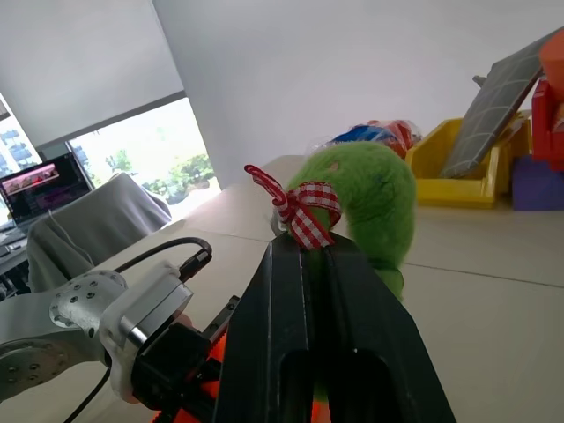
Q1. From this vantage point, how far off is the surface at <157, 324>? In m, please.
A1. 0.215

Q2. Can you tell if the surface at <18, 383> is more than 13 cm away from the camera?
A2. yes

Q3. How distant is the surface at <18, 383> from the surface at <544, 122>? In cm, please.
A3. 52.4

